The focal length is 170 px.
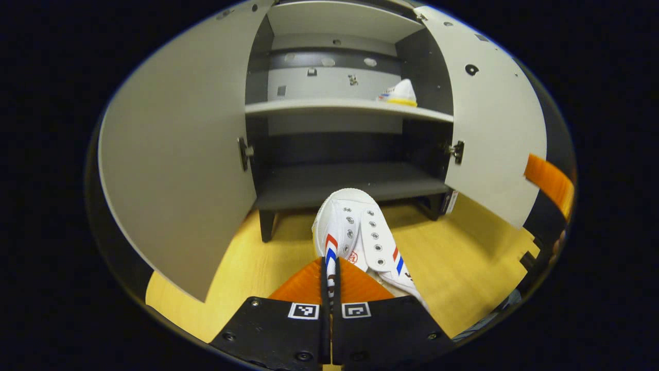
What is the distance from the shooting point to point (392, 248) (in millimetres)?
150

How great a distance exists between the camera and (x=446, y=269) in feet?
0.726

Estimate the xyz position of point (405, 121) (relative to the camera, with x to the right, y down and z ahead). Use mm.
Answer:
(263, -253, 476)

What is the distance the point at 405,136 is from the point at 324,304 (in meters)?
0.567

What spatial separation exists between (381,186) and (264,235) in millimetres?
274

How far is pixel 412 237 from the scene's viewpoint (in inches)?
12.90

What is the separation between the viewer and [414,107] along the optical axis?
0.247 metres

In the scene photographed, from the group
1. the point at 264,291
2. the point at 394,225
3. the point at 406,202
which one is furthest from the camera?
the point at 406,202

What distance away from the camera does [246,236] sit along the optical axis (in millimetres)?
341

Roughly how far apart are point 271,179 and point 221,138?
230 mm

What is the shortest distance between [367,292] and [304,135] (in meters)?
0.477

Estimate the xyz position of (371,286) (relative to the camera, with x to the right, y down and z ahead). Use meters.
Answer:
(0.028, 0.073, 0.085)

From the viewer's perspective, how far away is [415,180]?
14.21 inches

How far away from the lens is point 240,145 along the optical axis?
0.209 m

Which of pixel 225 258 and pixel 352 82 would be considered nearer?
pixel 225 258

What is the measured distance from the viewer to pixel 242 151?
21.8 centimetres

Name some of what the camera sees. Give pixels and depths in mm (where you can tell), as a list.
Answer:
- yellow wood-grain floor (463,268)
- shoe cabinet (267,234): 321 mm
- dark bottom shelf (334,185): 343 mm

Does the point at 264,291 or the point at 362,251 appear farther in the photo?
the point at 264,291
